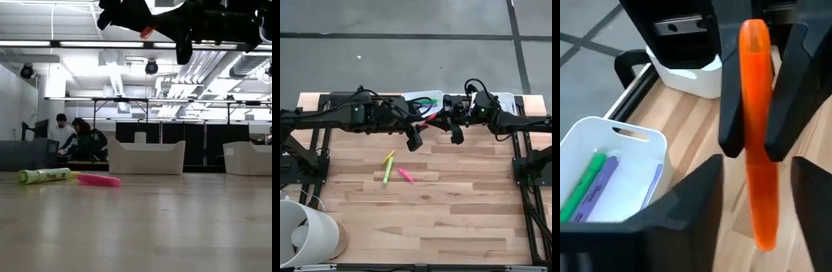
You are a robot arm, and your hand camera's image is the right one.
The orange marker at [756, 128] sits 2.2 centimeters from the gripper's fingertips.
